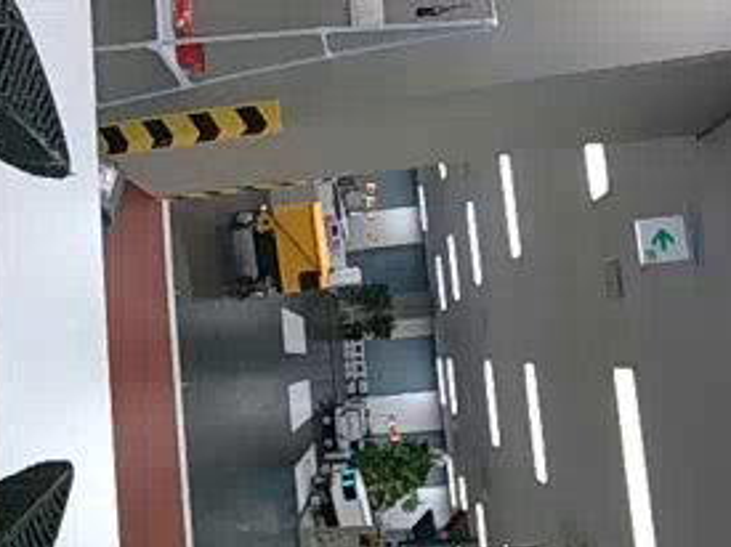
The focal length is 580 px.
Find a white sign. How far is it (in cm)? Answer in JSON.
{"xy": [660, 232], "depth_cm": 283.4}
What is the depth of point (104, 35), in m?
2.31
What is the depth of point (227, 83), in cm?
222.3
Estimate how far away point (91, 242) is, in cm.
59.1
